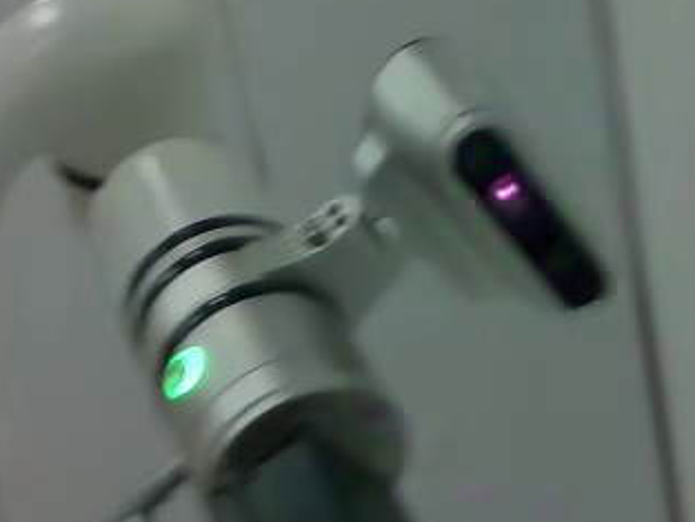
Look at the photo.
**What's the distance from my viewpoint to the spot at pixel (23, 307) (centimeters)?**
145 centimeters

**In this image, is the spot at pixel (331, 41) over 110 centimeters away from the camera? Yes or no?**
Yes

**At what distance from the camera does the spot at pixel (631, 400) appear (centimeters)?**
142 centimeters

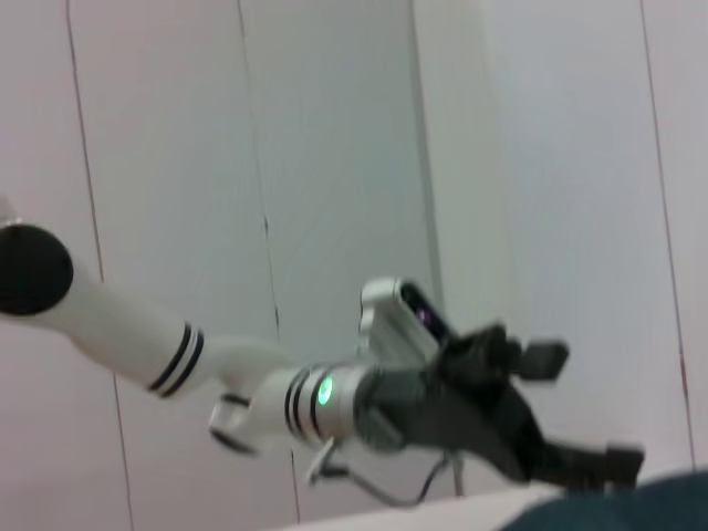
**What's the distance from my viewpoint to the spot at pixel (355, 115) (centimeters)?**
145 centimeters

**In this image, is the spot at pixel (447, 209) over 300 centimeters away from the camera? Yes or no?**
No

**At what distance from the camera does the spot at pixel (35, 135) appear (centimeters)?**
143 centimeters

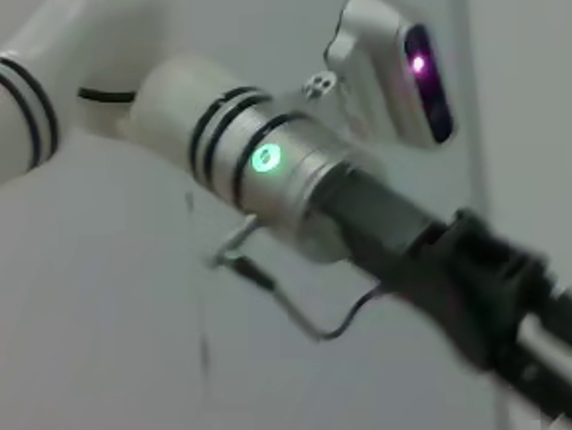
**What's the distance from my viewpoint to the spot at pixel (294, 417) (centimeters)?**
148 centimeters

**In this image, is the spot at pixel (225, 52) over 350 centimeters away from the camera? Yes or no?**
No

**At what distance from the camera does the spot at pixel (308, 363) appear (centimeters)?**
148 centimeters

